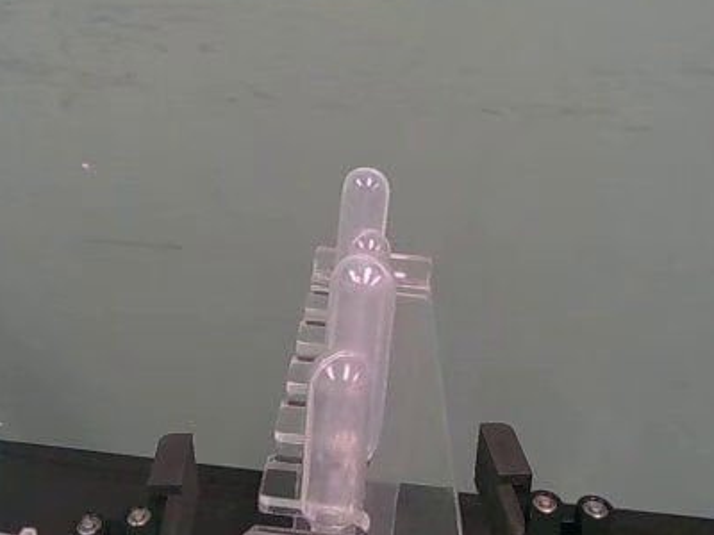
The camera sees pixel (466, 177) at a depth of 72.8 centimeters.
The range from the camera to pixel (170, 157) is 72.6 centimeters.
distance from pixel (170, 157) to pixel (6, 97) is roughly 18.3 centimeters
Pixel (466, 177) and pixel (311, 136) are 16.5 centimeters apart.
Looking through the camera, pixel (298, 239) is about 76.5 centimeters away.
